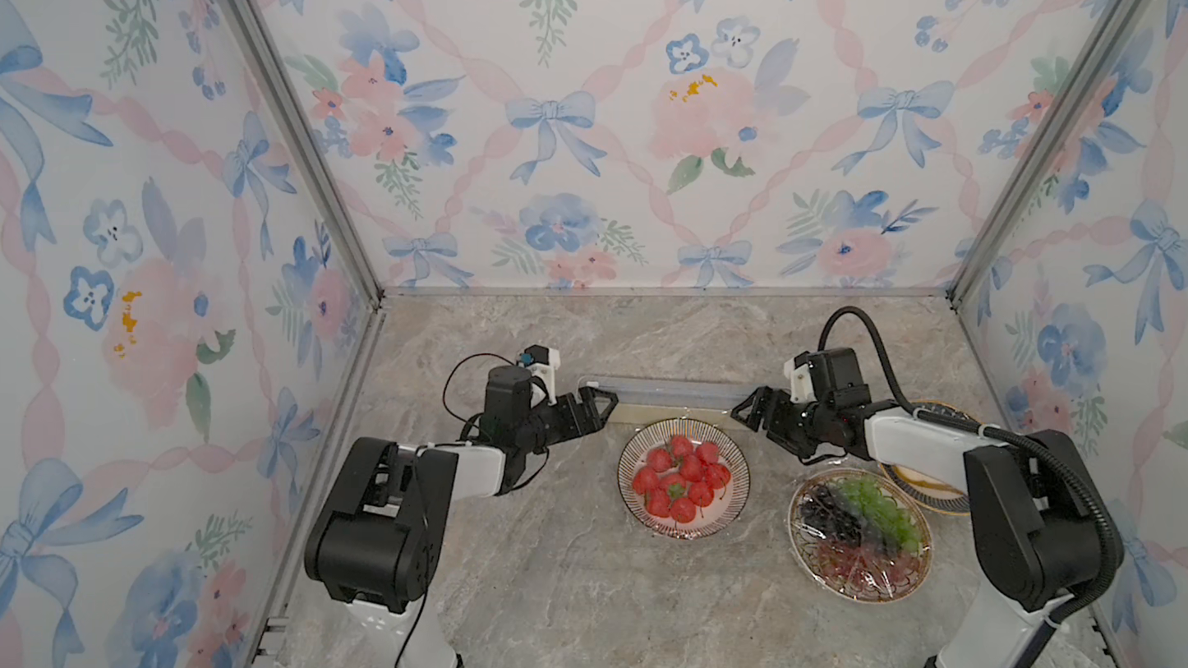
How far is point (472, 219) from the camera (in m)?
1.142
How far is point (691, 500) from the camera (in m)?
0.919
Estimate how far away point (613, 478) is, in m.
0.934
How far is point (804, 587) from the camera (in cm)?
87.0
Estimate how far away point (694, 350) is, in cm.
114.8
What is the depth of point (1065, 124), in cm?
95.3
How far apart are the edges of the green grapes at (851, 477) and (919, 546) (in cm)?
12.8
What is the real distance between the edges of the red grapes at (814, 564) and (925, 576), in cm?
15.3
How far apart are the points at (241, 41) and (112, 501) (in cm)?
62.6
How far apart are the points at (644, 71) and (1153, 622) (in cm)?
104.3
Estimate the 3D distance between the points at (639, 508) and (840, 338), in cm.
53.2
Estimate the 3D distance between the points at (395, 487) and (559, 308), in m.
0.694
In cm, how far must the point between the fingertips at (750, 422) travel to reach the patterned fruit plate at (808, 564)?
23.1
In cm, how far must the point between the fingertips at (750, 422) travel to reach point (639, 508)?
22.7
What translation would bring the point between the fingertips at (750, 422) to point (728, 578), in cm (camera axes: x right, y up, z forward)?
-5.3, -21.0, -11.0
